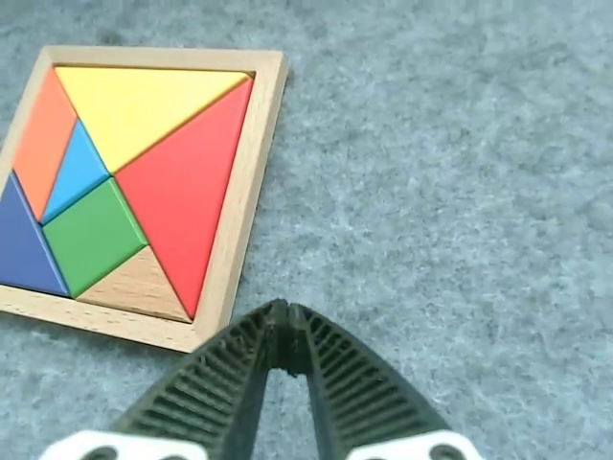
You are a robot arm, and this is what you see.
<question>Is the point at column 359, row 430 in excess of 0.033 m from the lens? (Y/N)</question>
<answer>Y.</answer>
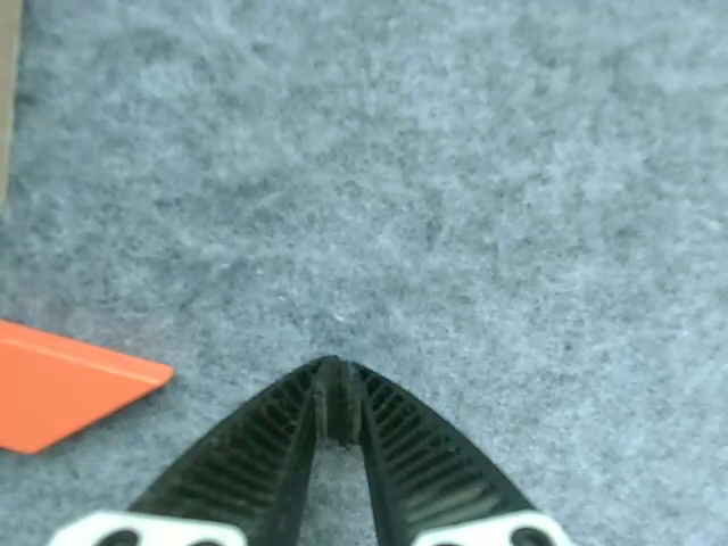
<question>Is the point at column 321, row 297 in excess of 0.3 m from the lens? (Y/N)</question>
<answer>N.</answer>
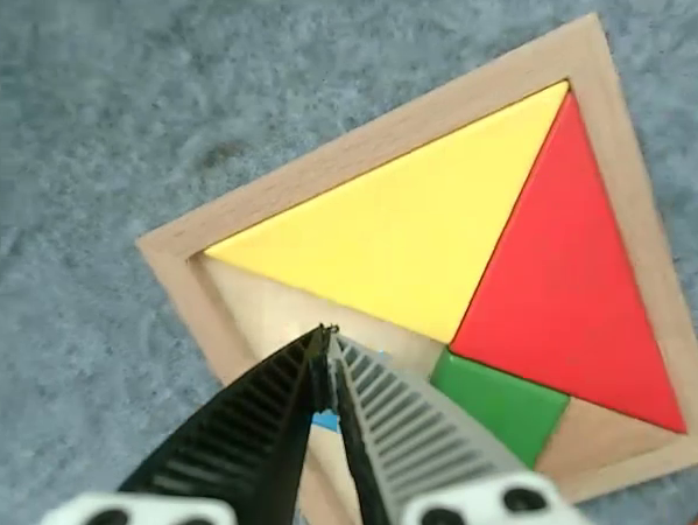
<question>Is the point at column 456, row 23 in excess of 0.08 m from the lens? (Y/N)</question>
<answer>Y.</answer>
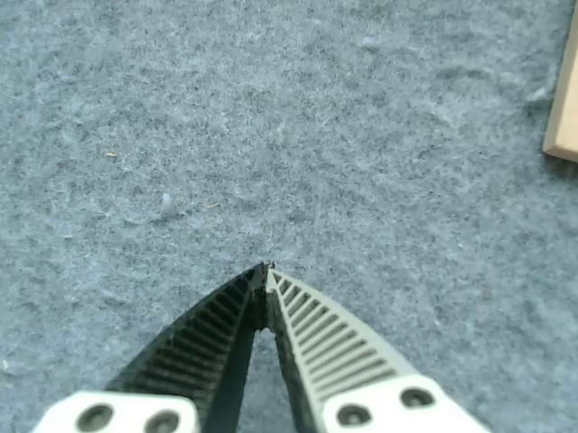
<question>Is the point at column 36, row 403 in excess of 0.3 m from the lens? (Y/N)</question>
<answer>N.</answer>
